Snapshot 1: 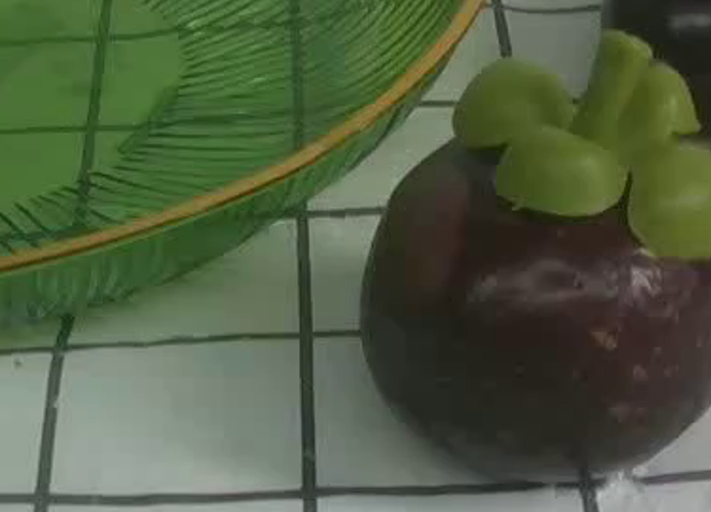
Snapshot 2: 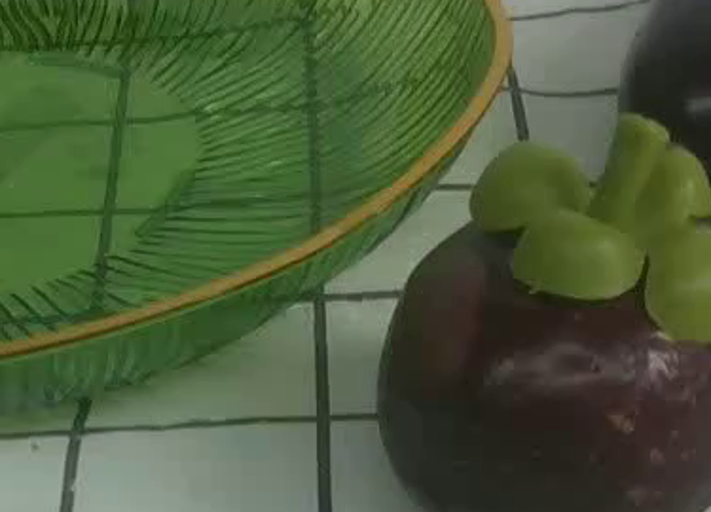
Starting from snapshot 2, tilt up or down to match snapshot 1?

Down.

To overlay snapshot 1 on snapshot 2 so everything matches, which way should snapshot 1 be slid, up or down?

Down.

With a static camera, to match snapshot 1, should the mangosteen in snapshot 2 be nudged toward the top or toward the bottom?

Toward the top.

